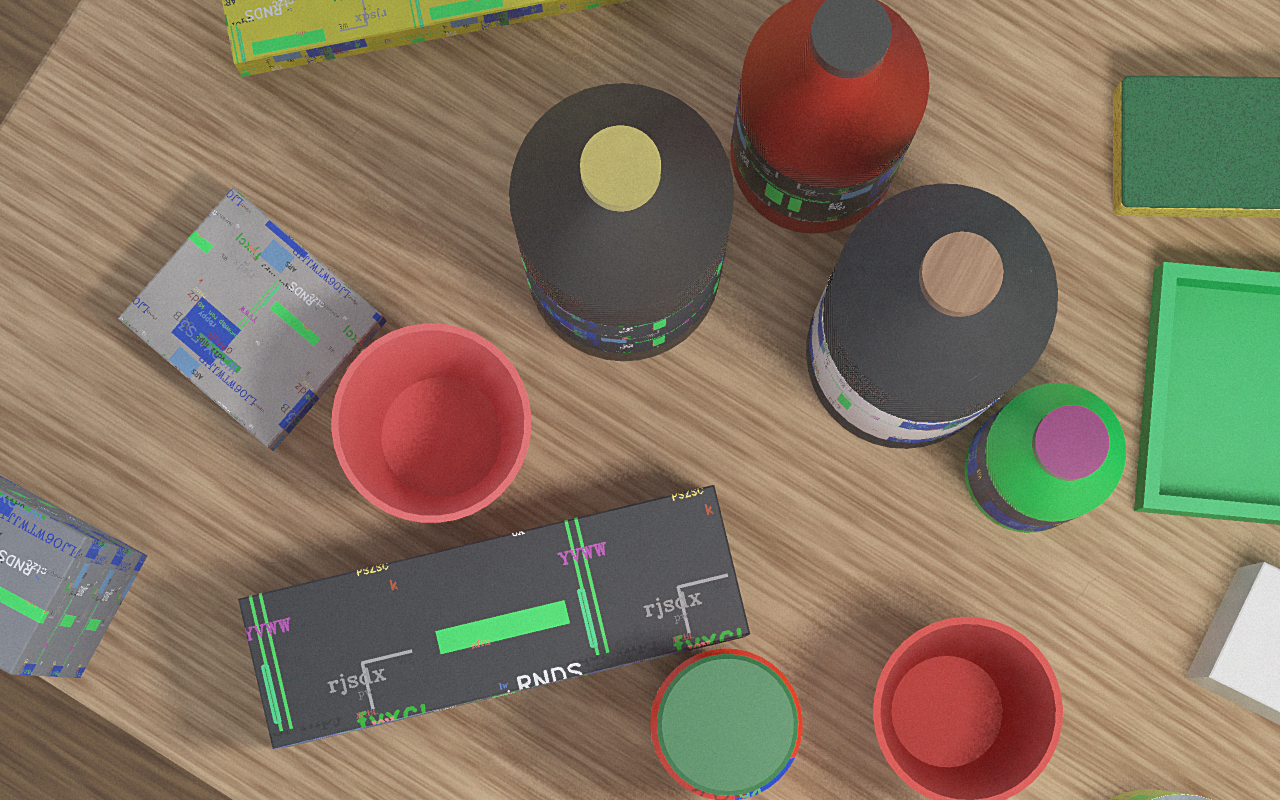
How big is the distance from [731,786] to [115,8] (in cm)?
46.7

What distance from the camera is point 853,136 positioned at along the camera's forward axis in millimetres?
1489

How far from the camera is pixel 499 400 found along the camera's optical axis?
1.666 meters

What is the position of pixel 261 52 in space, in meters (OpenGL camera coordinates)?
(-0.168, 0.154, -1.670)

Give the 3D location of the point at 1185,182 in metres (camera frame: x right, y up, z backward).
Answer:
(0.242, 0.096, -1.665)

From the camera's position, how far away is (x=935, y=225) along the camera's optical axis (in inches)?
56.17

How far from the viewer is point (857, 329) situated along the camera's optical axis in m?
1.451

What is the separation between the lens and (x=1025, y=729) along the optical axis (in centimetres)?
162.5

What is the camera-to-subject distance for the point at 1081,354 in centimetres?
169.5

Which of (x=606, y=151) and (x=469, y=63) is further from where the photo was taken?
(x=469, y=63)

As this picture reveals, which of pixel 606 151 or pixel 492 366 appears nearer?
pixel 606 151

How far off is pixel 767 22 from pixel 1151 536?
0.328 metres

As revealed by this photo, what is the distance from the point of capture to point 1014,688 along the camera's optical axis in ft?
5.394

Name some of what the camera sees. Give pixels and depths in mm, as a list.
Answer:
- box (253, 319): 1669 mm
- cup (968, 710): 1678 mm

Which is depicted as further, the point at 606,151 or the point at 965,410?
the point at 965,410

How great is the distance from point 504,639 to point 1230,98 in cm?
40.2

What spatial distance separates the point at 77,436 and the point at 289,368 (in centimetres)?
10.5

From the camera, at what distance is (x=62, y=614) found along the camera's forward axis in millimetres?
1542
